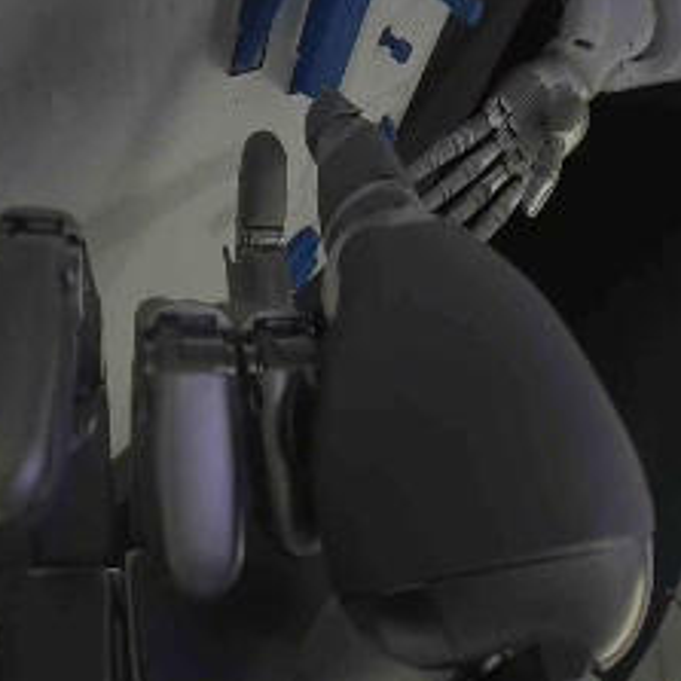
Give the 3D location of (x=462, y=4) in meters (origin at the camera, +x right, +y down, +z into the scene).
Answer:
(0.082, -0.174, 0.224)

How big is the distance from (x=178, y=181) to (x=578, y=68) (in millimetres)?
369

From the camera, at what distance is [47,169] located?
0.118 metres

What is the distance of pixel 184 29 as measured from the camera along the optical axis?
0.429 feet

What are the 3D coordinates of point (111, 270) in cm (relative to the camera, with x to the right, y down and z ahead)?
(-10.4, -2.3, 16.8)

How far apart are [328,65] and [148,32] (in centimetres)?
8.7

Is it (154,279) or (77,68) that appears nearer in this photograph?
(77,68)

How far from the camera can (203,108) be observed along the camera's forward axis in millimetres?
168

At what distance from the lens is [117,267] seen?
0.559 feet

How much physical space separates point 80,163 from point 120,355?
10.7 cm

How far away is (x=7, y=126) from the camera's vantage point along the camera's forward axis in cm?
9.5

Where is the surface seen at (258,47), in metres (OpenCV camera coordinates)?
(-0.034, -0.095, 0.146)

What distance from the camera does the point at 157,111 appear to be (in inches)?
5.77

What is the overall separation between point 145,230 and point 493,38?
0.562 metres

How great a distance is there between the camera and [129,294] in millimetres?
190

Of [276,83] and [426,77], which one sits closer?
[276,83]

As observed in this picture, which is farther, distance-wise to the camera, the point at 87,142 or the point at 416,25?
the point at 416,25

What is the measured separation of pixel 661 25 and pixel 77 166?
0.515 meters

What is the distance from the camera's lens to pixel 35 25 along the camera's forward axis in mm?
83

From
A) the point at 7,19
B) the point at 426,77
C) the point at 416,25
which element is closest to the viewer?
the point at 7,19

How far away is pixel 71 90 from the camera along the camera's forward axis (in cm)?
10.8

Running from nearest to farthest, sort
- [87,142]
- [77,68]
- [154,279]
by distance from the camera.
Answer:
[77,68], [87,142], [154,279]
